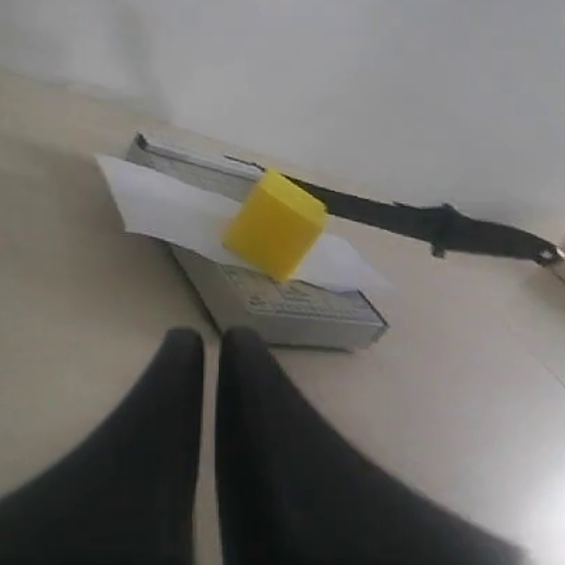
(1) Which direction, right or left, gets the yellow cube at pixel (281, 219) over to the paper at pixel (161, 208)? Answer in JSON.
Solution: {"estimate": "left"}
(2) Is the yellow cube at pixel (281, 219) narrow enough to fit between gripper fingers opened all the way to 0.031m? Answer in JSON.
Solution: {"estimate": false}
